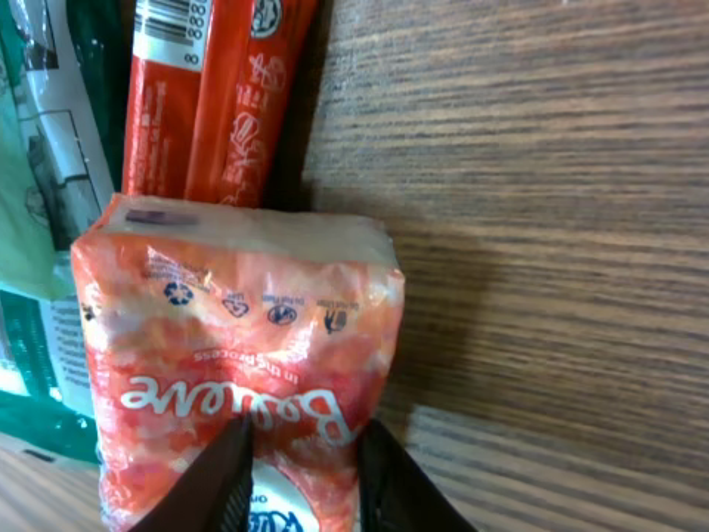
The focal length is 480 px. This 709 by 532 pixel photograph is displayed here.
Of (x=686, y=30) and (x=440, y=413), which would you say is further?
(x=440, y=413)

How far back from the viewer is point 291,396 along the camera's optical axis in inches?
3.29

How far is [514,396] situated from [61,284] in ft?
0.376

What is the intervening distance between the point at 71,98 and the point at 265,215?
5.5 cm

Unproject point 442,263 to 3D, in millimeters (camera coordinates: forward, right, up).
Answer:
(93, 16, 0)

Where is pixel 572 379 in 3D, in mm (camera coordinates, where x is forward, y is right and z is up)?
(89, 38, -20)

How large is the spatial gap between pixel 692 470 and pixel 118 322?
10.0 cm

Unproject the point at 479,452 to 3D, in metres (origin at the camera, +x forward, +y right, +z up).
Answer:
(0.103, 0.026, -0.039)

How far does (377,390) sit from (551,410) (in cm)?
3.4

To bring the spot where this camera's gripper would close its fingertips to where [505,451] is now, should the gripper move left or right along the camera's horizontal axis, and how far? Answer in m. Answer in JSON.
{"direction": "right", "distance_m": 0.040}

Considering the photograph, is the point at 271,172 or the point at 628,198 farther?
the point at 271,172

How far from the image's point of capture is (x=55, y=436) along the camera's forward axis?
15.9cm

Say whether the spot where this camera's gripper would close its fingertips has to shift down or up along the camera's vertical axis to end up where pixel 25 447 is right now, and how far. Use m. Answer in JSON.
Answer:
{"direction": "down", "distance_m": 0.033}

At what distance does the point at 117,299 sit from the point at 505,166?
0.069 metres

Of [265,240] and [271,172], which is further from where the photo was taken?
[271,172]

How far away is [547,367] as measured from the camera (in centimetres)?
9.0

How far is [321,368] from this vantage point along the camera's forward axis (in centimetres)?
8.1

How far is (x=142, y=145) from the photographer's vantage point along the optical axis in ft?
0.283

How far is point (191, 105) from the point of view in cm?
8.3

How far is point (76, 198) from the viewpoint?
0.108 m

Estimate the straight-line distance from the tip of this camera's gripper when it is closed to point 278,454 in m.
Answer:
0.007

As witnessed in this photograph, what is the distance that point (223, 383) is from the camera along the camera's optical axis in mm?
85

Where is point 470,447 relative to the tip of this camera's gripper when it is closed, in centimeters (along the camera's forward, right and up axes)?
(0.9, 3.4, -0.3)

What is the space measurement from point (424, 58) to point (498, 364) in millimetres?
57

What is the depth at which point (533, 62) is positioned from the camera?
0.076 metres
